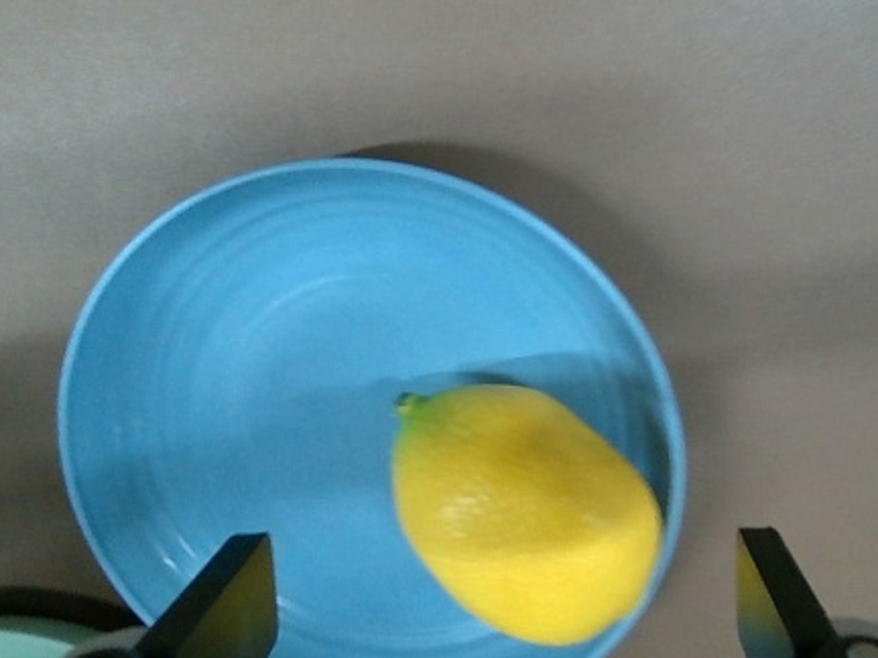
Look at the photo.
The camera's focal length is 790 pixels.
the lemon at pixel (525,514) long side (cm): 8.7
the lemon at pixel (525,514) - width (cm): 5.9
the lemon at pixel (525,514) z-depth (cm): 20.5
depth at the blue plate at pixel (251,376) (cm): 25.9
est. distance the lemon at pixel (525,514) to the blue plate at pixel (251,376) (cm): 11.1
